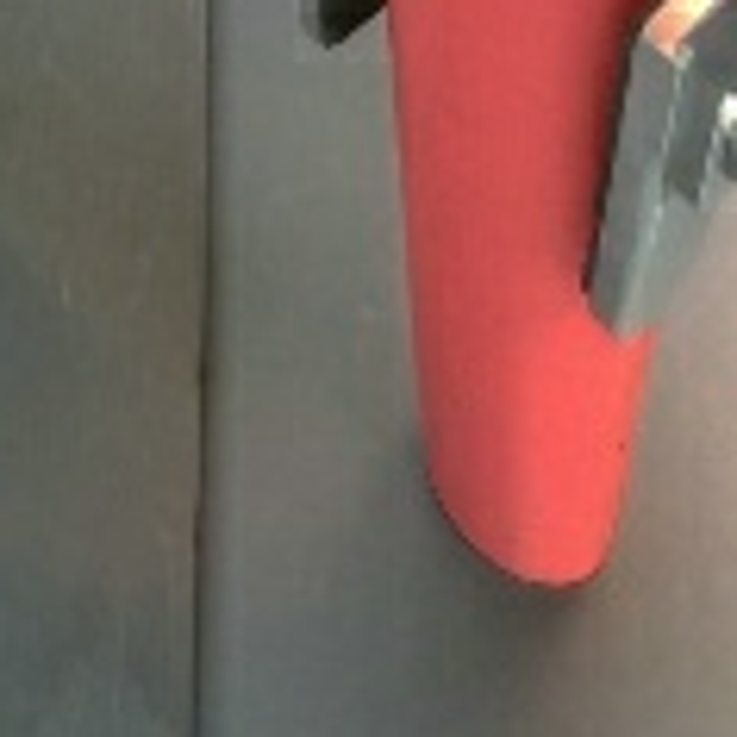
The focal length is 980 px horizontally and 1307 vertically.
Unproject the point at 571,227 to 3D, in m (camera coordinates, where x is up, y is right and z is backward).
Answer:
(0.017, 0.032, -0.151)

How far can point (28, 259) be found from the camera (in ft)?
0.751

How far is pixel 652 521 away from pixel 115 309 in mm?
135

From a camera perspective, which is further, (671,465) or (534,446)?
(671,465)

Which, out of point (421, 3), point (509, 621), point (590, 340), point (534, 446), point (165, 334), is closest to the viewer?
point (421, 3)

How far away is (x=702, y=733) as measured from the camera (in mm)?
208

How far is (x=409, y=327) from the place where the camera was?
26.1cm

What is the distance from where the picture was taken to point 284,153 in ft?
0.962

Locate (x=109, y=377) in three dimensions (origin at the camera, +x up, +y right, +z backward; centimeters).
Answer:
(-0.1, -6.0, -23.3)

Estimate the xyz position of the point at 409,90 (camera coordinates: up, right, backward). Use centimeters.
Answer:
(3.3, 0.7, -15.4)

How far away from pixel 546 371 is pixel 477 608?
0.213ft

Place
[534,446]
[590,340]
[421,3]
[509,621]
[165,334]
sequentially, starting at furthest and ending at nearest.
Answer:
1. [165,334]
2. [509,621]
3. [534,446]
4. [590,340]
5. [421,3]

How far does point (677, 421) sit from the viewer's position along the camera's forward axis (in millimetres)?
239

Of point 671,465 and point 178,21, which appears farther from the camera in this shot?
point 178,21

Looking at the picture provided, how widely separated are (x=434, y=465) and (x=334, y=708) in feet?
0.153

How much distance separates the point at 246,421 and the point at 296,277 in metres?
0.036

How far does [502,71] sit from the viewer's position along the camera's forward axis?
133mm

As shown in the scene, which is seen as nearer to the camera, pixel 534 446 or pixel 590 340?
pixel 590 340

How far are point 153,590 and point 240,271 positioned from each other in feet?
0.264

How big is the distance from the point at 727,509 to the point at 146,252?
0.152 m

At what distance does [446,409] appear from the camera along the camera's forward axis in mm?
204

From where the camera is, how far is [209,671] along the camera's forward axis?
0.229 metres

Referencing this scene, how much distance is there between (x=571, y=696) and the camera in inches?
8.48
